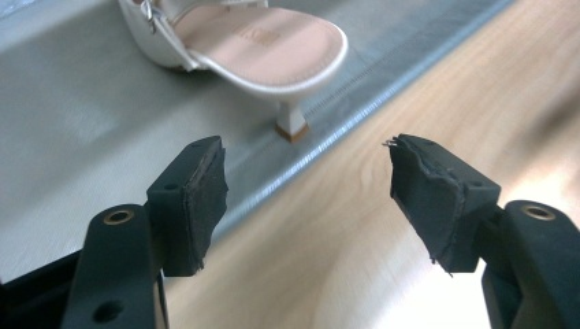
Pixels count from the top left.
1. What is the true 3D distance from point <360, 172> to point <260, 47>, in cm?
9.4 cm
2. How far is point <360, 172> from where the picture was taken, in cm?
18.3 cm
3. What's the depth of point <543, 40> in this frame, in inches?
8.5 in
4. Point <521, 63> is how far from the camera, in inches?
8.3 in
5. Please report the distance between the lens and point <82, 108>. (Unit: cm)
20.1 cm
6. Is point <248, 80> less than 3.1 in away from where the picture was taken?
No
